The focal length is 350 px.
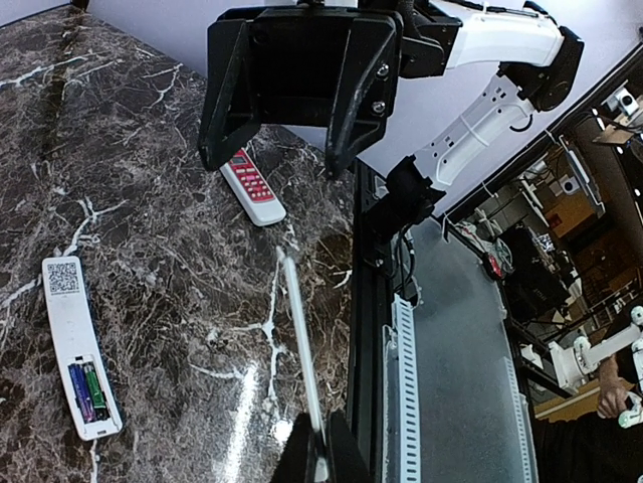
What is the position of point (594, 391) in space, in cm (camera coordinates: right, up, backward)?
(150.4, -79.6, -129.4)

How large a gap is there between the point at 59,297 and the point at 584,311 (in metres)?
4.717

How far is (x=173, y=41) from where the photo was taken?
59.7 cm

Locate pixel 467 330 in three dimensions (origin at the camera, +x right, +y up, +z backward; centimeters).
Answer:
(30.5, -17.3, -62.1)

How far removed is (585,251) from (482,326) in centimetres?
408.0

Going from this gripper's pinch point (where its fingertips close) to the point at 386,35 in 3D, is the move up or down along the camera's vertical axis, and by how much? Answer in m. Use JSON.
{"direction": "up", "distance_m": 0.147}

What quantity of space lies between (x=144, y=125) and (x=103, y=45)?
22.3 cm

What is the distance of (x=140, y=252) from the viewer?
31.5 centimetres

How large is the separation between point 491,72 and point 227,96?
0.674 m

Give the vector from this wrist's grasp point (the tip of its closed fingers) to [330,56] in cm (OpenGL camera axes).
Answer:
(0.6, 15.0, -6.8)

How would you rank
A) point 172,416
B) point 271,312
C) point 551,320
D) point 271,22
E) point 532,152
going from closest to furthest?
point 271,22
point 172,416
point 271,312
point 532,152
point 551,320

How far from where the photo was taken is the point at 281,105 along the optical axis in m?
0.186

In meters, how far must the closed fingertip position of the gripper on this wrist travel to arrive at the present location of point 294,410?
0.254

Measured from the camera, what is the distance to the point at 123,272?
0.291 m

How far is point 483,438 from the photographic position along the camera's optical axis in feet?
1.519

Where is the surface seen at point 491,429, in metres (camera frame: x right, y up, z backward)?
(0.314, -0.327, -0.489)

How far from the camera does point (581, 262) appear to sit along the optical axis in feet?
11.263

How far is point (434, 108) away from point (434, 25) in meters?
0.481

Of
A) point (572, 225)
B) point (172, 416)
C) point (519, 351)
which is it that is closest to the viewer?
point (172, 416)

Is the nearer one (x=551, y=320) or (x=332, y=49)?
(x=332, y=49)

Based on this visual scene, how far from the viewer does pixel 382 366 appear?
1.395ft

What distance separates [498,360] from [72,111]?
0.869 metres

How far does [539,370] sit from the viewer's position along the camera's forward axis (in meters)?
0.714

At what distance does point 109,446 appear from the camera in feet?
0.652

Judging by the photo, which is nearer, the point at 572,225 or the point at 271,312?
the point at 271,312

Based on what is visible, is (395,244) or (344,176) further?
(344,176)

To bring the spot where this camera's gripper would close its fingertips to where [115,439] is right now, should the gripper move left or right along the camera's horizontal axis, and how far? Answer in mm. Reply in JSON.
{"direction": "left", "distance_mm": 155}
